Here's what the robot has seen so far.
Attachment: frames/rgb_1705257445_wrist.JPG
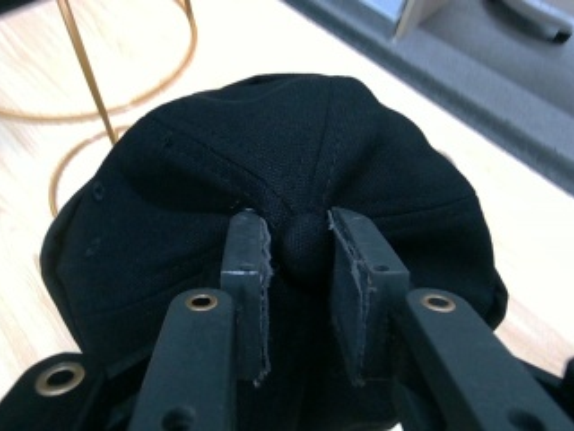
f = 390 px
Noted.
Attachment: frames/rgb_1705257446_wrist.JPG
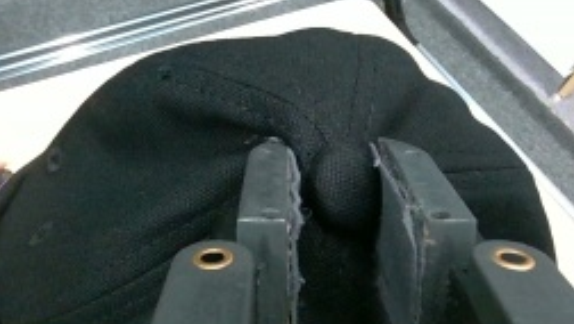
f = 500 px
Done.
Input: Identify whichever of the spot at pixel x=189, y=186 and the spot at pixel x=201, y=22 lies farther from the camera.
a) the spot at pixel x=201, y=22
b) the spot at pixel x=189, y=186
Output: a
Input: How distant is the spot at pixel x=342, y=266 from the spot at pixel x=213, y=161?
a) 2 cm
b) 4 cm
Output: b
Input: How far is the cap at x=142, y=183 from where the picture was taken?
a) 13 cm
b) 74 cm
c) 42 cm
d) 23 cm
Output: a
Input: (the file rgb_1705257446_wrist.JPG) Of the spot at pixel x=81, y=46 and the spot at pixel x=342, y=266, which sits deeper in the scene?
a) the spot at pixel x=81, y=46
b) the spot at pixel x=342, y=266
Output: a
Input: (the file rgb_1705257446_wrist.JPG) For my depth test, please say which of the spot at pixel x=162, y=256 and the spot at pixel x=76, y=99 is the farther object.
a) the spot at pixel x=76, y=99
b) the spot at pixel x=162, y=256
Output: a
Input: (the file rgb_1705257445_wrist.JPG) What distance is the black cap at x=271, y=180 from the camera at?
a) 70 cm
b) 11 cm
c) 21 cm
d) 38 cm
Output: b
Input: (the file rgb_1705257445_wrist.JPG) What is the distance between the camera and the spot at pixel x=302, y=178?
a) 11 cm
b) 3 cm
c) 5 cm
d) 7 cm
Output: a
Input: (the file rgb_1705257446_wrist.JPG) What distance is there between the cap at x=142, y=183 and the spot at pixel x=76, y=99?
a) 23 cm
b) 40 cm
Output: b
